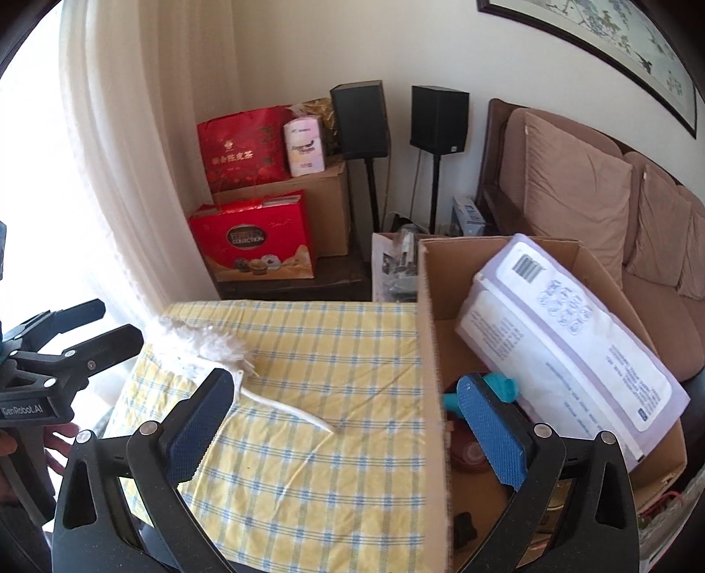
The z-distance from the camera to the point at (116, 255) is 0.353 metres.
Measured from the camera, the point at (361, 79) is 0.751 metres away.
The point at (301, 139) lies at roughly 0.631 metres from the camera.
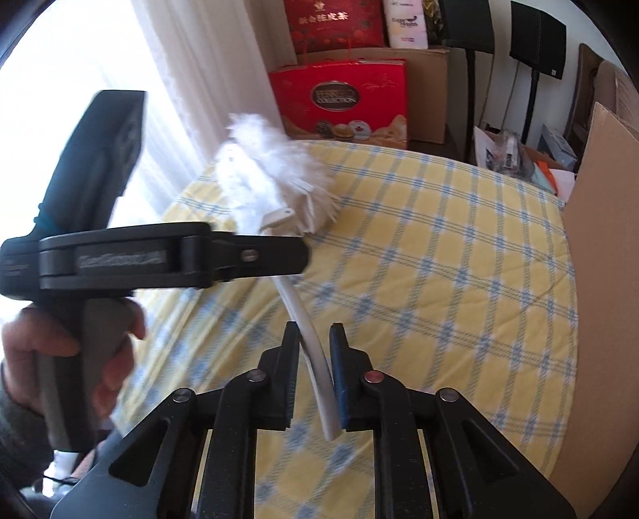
The z-distance from the camera to the point at (184, 320) is 0.184 metres.
Measured from the camera, the point at (407, 233) is 0.187 metres away.
The point at (163, 252) lies at roughly 0.071 metres from the camera.
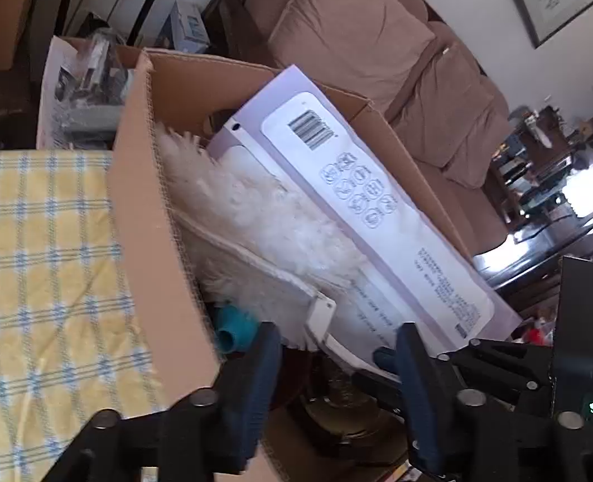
The z-distance from the camera to the point at (193, 378) is 0.158 metres.
Measured from the camera, the point at (184, 99) is 0.247 metres away.
The point at (560, 6) lies at roughly 1.137 metres from the camera.
